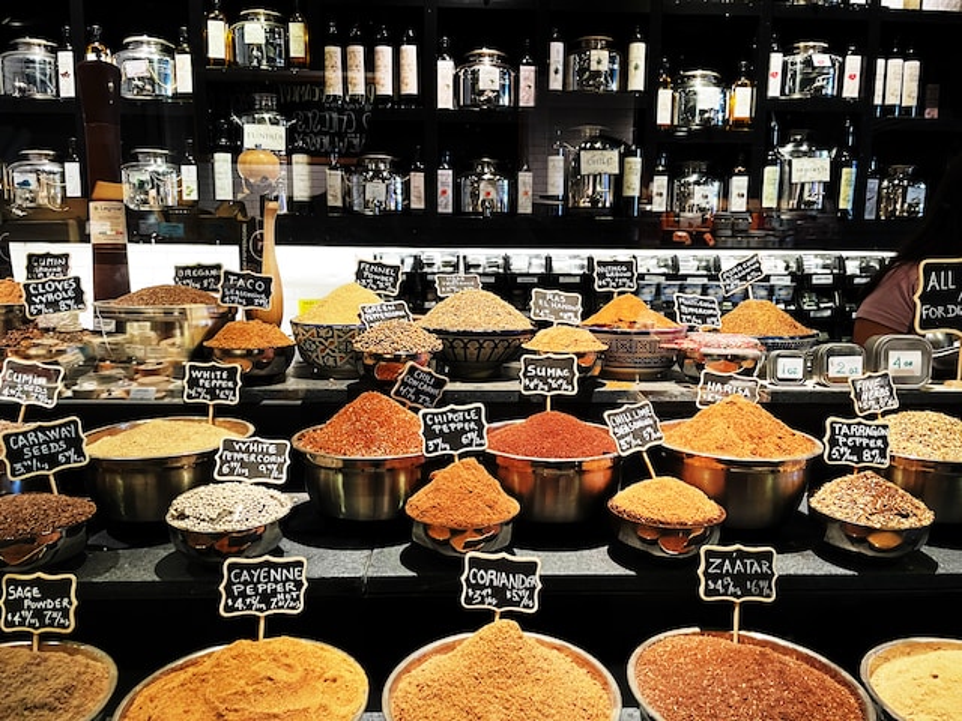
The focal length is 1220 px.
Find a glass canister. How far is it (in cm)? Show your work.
Pixel: (146, 68)
Opposite edges: (140, 35), (152, 96)
Size in the image = √((152 − 140)² + (96 − 35)²) = 62 px
True size ≈ 21.3 cm
Depth = focal length × true size ÷ size in the image = 1220 × 21.3 ÷ 62 = 419.1 cm
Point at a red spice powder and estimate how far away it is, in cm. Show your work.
Pixel: (552, 437)
Opposite edges: (489, 436), (614, 439)
Size in the image = √((614 − 489)² + (439 − 436)²) = 125 px
True size ≈ 24.5 cm
Depth = focal length × true size ÷ size in the image = 1220 × 24.5 ÷ 125 = 239.1 cm
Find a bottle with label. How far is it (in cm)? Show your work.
Pixel: (65, 65)
Opposite edges: (65, 26), (66, 96)
Size in the image = √((66 − 65)² + (96 − 26)²) = 70 px
True size ≈ 24.2 cm
Depth = focal length × true size ÷ size in the image = 1220 × 24.2 ÷ 70 = 421.8 cm
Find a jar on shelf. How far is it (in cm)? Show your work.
Pixel: (486, 81)
Opposite edges: (454, 78), (516, 83)
Size in the image = √((516 − 454)² + (83 − 78)²) = 62 px
True size ≈ 21.3 cm
Depth = focal length × true size ÷ size in the image = 1220 × 21.3 ÷ 62 = 419.1 cm
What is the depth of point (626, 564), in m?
2.29
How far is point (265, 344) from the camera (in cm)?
258.6
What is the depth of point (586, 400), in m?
2.61
